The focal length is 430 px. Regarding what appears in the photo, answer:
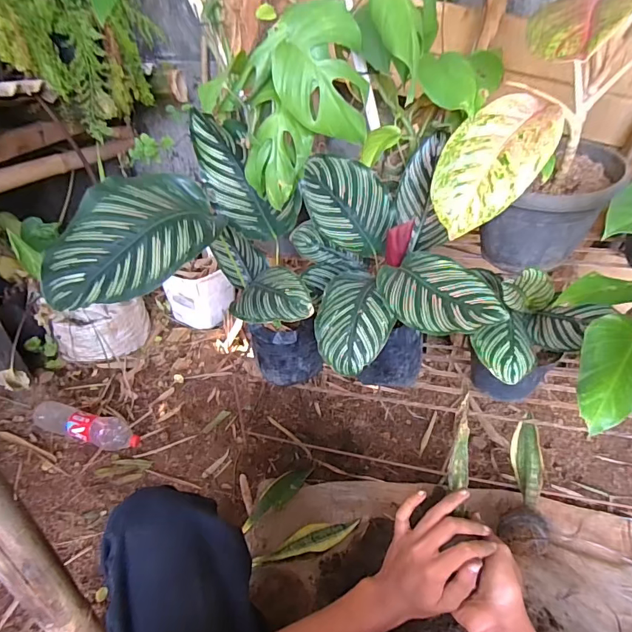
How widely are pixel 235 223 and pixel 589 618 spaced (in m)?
0.983

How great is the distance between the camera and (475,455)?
111.6 centimetres

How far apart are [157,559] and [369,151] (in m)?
0.712

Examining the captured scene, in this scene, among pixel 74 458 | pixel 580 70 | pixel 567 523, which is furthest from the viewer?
pixel 74 458

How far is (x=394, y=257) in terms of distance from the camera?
2.553 ft

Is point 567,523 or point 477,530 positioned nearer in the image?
point 477,530

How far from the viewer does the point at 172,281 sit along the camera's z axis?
1522 mm

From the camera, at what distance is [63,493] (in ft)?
3.294

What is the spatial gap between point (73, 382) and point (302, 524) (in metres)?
0.924

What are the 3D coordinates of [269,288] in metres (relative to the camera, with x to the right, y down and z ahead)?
(-0.085, -0.040, 0.742)

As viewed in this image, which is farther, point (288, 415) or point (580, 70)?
point (288, 415)

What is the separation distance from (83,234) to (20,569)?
437 millimetres

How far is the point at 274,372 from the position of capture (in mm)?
899

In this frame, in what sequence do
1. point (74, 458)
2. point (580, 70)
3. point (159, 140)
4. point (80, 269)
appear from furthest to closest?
point (159, 140) > point (74, 458) > point (580, 70) > point (80, 269)

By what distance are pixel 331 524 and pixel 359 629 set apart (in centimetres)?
52.9

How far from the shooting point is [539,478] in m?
0.915

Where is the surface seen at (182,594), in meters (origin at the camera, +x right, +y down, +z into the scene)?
(-0.139, 0.288, 0.391)

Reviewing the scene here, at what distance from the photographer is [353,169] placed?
2.466 feet

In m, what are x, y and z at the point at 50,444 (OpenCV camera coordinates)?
(-0.782, 0.383, 1.154)

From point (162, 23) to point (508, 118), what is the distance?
1437mm

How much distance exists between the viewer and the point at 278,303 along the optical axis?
716 millimetres

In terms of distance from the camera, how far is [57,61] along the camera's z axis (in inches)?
43.19

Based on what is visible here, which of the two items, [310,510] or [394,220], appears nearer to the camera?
[394,220]
